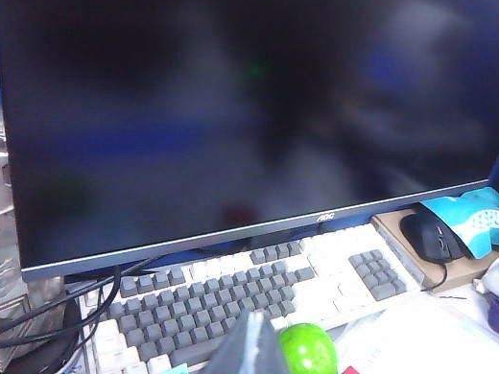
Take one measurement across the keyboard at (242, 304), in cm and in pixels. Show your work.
Actual size ≈ 43.0 cm
Edge pixels: (91, 340), (402, 266)
Size in the image = √((402 − 91)² + (340 − 266)²) = 320 px
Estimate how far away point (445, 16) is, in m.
0.445
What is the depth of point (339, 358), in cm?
54.8
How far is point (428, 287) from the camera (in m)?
0.686
